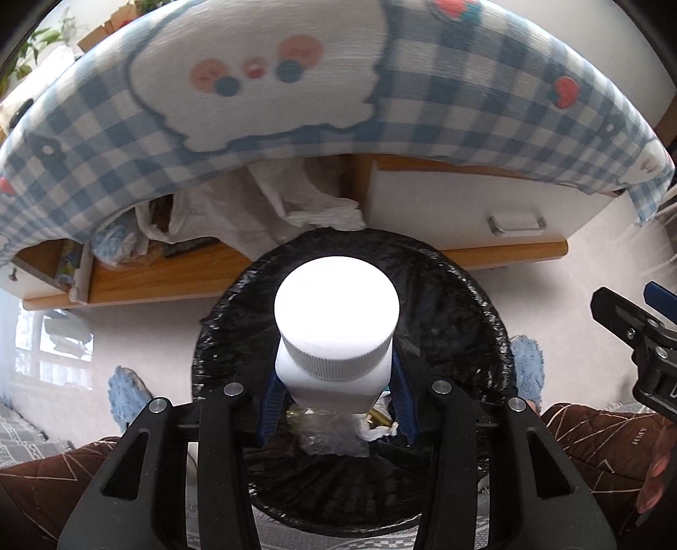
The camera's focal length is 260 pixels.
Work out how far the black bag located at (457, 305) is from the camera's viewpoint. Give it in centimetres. 23.4cm.
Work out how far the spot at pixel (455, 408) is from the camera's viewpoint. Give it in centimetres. 6.3cm.
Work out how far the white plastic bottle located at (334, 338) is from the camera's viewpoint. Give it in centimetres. 6.8cm.
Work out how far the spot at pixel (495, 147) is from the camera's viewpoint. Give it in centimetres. 11.5cm.
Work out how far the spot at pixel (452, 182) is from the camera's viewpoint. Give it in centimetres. 20.2cm.
